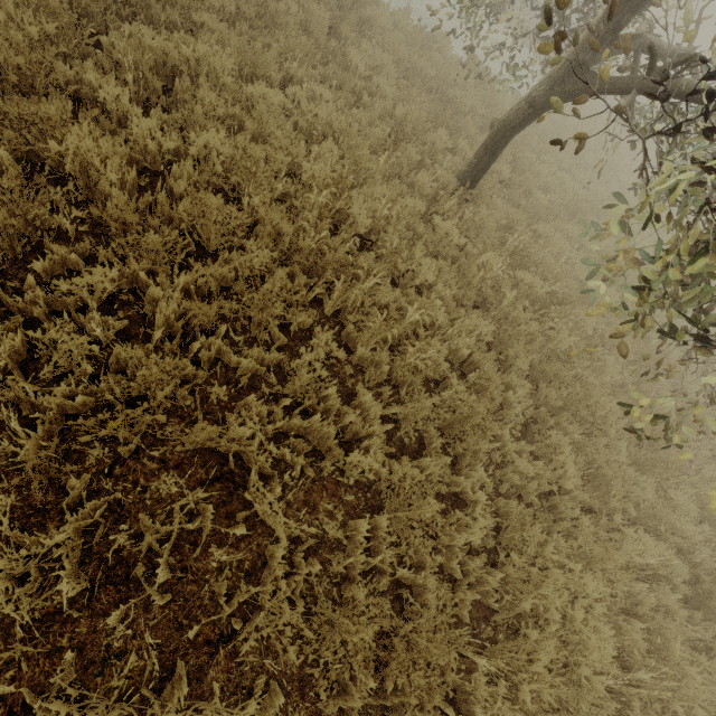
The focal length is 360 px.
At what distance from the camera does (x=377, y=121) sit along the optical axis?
22.1 ft

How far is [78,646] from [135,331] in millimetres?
2297

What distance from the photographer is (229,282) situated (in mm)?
3857

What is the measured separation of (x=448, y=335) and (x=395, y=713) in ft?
12.5

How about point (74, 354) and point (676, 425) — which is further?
point (676, 425)

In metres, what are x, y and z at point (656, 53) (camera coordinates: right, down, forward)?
(3.22, -3.29, 3.86)

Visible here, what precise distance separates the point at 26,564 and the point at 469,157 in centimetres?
901

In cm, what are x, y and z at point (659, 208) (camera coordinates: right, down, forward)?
(258, -128, 307)

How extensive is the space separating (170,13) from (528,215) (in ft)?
23.5

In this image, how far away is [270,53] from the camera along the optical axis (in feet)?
18.2

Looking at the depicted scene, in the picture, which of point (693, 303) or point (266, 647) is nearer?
point (266, 647)

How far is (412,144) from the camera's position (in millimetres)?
6441

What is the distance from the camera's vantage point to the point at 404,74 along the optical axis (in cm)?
866

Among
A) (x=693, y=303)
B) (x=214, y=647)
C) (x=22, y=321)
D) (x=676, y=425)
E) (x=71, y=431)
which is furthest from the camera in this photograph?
(x=676, y=425)

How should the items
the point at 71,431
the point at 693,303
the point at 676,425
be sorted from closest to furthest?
the point at 71,431 → the point at 693,303 → the point at 676,425

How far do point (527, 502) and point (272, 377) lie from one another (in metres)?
3.49

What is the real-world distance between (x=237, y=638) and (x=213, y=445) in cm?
139

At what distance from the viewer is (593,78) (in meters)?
4.73

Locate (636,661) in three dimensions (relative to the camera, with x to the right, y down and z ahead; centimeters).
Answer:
(289, 315, 372)

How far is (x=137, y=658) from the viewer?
2246 mm

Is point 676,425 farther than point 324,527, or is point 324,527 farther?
point 676,425

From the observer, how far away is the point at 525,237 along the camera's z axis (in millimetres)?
6797

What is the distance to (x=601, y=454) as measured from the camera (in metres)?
5.26
